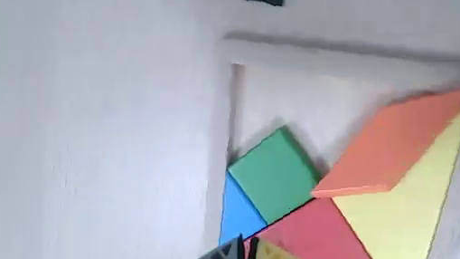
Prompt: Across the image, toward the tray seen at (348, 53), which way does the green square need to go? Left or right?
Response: Right.

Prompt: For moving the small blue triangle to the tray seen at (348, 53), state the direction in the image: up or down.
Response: Up.

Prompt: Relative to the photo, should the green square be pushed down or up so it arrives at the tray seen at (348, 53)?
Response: Up.

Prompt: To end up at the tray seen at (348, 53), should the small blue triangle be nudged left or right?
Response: Right.

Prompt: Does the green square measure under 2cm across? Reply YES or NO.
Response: NO.

